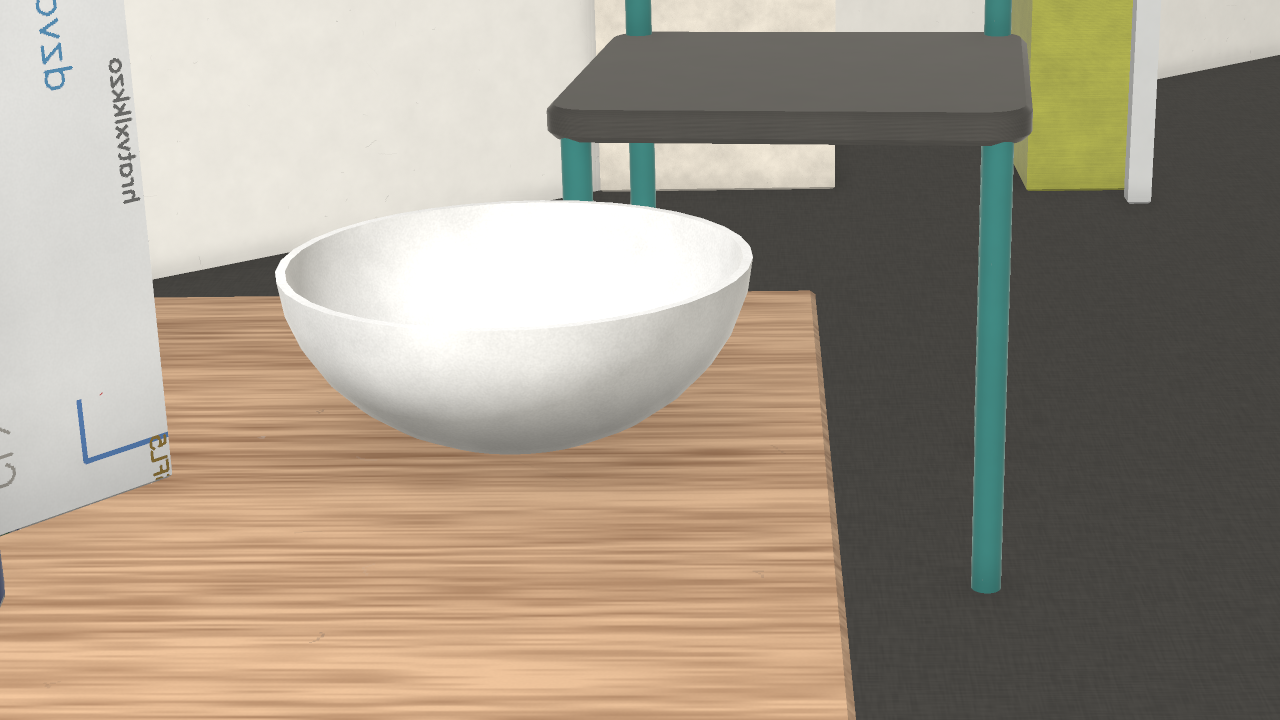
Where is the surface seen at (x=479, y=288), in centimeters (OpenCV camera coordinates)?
(-5.5, -2.4, 72.8)

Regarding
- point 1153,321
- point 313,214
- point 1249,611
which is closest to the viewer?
point 1249,611

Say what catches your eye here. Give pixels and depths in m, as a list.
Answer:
- bowl [516,287]: 0.730 m

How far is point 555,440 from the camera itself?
0.631 meters

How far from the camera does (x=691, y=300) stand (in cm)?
61.6

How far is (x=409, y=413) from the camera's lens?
2.037ft

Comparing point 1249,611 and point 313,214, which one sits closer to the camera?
point 1249,611

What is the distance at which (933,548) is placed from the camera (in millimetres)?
2117

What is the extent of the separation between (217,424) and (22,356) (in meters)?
0.099

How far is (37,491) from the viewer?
604 mm

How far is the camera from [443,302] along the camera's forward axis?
72.2 centimetres

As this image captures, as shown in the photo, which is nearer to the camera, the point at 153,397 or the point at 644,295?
the point at 153,397

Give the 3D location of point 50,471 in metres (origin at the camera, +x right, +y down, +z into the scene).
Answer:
(-0.167, 0.032, 0.606)

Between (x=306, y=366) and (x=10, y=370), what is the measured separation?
0.157 metres

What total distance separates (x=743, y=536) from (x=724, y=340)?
0.082 m

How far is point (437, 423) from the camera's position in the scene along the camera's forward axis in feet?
2.038

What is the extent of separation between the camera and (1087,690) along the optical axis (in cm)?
182.4

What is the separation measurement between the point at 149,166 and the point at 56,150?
100.20 inches
